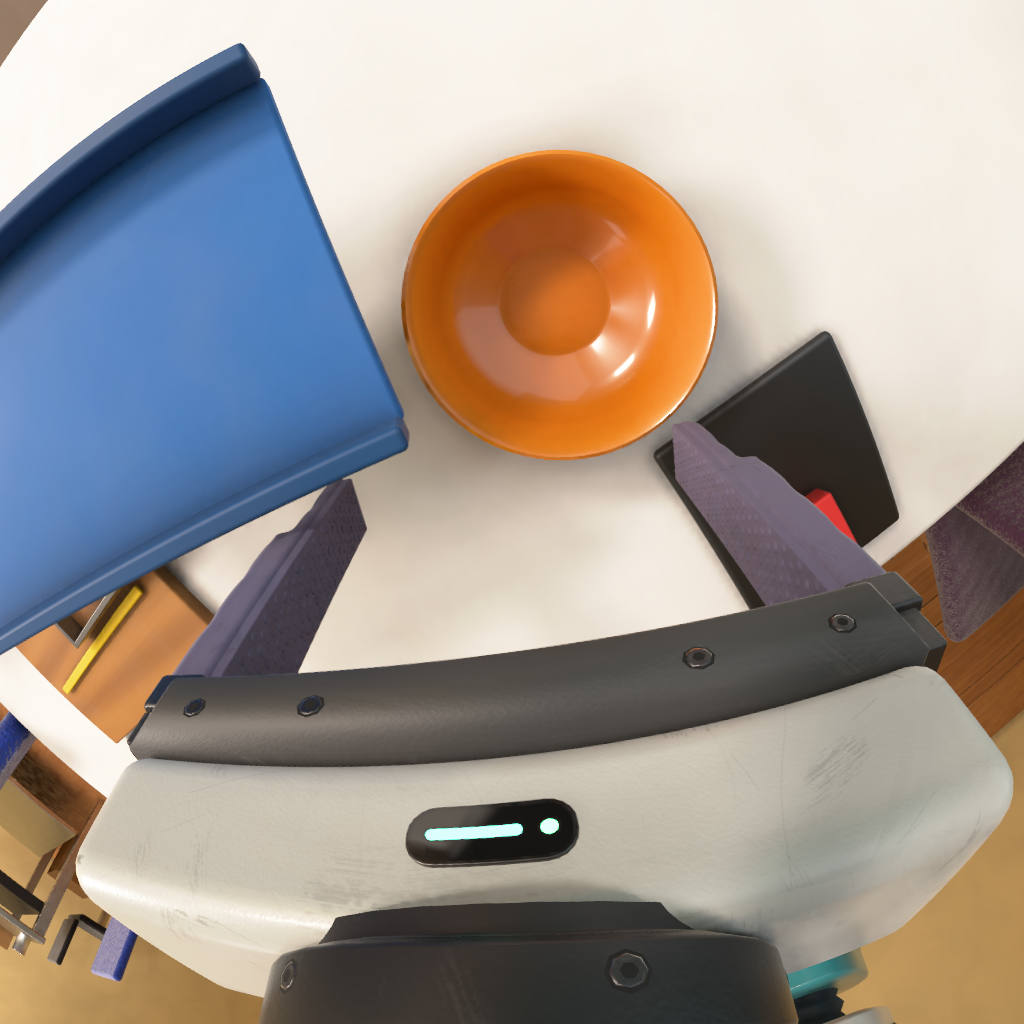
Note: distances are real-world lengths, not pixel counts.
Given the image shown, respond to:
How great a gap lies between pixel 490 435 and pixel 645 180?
0.388ft

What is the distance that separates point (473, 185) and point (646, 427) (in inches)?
4.61

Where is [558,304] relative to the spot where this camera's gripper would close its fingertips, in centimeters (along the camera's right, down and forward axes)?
(2.0, -8.1, 2.0)

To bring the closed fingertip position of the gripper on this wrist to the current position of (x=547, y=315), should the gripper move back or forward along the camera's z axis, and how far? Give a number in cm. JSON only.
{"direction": "forward", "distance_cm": 2.3}

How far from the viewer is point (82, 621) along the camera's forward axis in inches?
12.00

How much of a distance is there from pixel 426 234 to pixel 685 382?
117 mm

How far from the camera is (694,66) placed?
0.18 m

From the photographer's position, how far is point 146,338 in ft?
0.46

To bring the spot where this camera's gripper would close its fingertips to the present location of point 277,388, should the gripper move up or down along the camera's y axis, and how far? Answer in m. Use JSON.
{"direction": "up", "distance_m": 0.026}

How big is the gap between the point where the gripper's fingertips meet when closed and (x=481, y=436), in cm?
2.1

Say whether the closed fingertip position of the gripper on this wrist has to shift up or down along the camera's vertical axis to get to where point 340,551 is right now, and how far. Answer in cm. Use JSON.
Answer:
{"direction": "down", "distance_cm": 2.8}

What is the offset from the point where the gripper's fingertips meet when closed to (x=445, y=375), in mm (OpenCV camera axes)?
(-28, -42, 3)

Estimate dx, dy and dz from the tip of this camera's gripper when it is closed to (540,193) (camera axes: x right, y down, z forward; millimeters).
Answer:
(11, -119, -15)

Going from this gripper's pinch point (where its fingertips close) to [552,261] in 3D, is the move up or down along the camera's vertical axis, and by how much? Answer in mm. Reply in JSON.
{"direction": "up", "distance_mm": 99}

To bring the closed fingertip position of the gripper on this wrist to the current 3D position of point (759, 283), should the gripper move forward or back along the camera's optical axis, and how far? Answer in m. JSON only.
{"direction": "forward", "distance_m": 0.020}

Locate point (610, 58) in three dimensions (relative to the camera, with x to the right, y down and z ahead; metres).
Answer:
(0.046, -0.212, 0.180)

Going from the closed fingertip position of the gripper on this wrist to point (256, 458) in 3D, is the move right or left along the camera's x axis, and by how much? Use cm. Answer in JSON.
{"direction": "left", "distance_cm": 8.6}

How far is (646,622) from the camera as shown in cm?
31.4

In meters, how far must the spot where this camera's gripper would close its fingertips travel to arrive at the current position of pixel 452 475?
0.07

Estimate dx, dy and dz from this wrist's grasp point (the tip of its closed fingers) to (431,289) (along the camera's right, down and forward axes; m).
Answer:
(-0.034, -0.077, -0.006)
